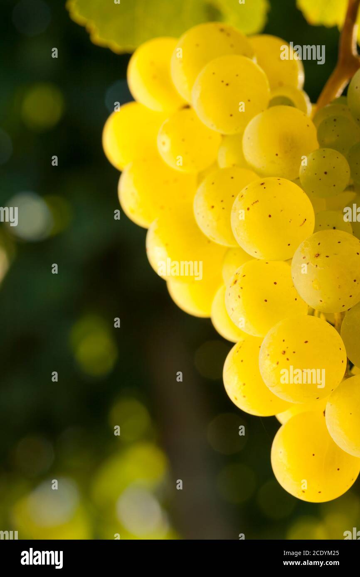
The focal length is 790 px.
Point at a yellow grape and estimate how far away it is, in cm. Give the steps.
Location: (303, 359)
Endpoints: (274, 393), (330, 325)
Span in the image = √((330 - 274)² + (393 - 325)²) = 88 px
Real span ≈ 1.5 cm
Distance = focal length · real span / span in the image = 790 · 1.5 / 88 = 13.5 cm
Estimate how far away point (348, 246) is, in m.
0.132
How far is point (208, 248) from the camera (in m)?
0.163
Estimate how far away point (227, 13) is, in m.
0.193
